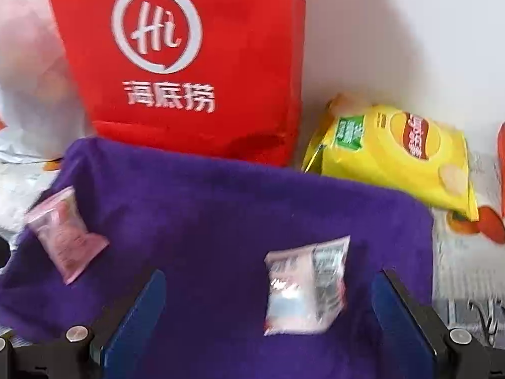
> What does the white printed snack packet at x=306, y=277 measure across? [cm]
Best guess: 5.4 centimetres.
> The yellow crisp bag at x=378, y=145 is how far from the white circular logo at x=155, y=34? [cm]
Roughly 22.8 centimetres in a straight line.
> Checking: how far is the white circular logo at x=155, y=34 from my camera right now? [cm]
The camera is 21.9 centimetres from the white circular logo at x=155, y=34.
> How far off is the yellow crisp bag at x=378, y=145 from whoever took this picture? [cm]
Its depth is about 28.9 centimetres.
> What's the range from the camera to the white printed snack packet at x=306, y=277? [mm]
Maybe 214 millimetres.
